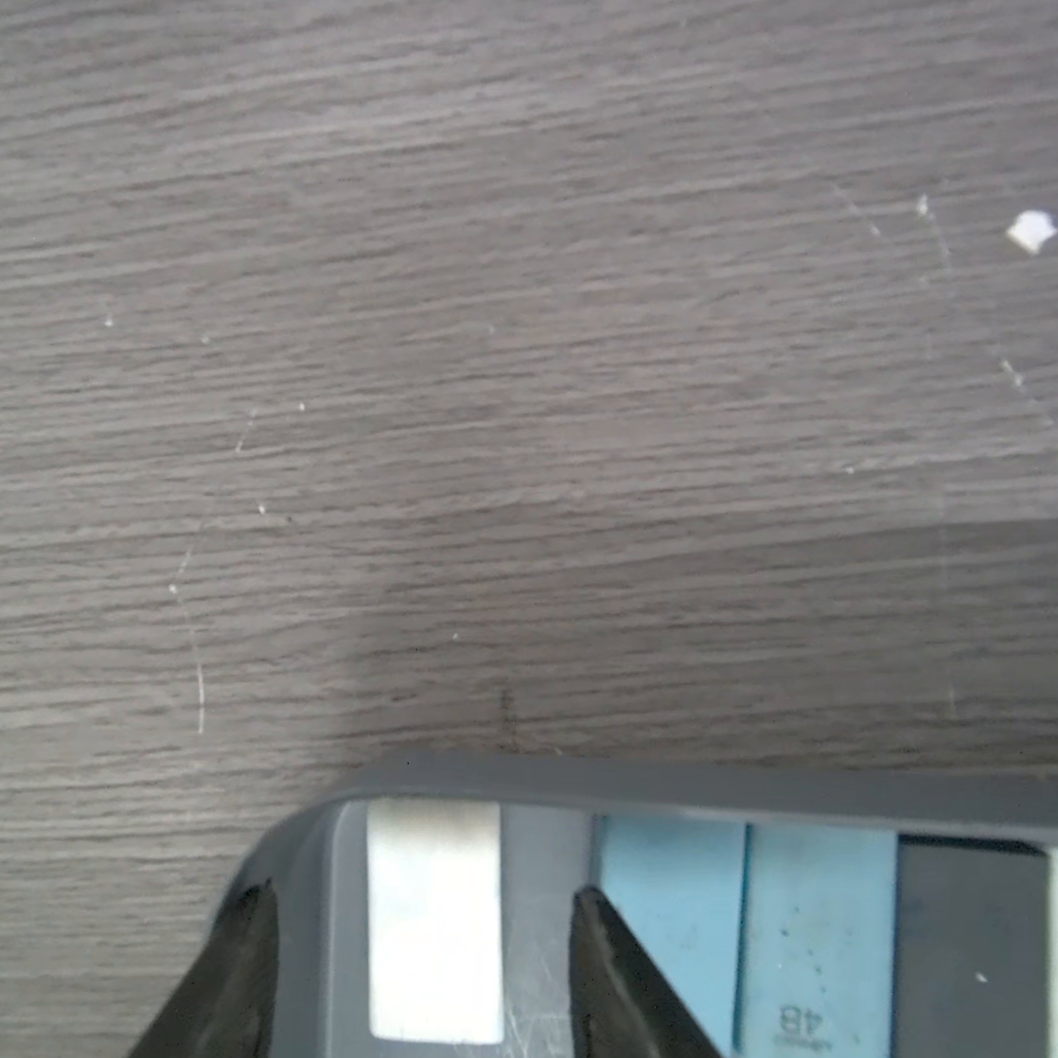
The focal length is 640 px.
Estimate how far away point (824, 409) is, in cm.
12.0
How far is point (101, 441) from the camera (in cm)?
13.3
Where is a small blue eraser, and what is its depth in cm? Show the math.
Location: (817, 985)
Edge pixels: (743, 949), (893, 957)
Size in pixels = √((893 − 743)² + (957 − 949)²) = 150 px
Real size ≈ 2.5 cm
Distance from the camera = focal length × real size / size in pixels = 640 × 2.5 / 150 = 10.7 cm
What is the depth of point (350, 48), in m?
0.128
